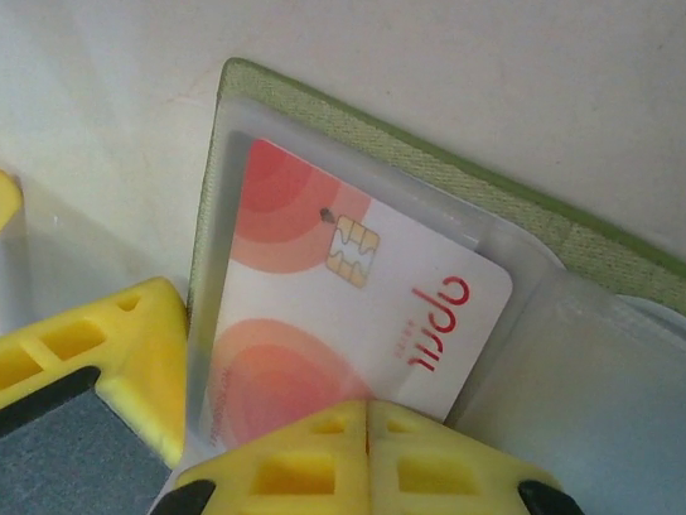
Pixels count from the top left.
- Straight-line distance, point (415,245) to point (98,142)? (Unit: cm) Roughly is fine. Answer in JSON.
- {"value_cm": 10}
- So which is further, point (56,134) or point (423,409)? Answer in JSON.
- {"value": "point (56,134)"}
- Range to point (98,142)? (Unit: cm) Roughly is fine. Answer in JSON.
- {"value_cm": 14}
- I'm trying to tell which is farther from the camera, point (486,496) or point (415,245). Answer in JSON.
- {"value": "point (415,245)"}
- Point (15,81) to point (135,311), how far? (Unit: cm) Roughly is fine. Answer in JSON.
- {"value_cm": 10}
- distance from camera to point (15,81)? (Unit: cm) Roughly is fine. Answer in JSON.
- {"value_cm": 16}
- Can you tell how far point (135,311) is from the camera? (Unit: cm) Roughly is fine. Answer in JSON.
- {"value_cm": 11}
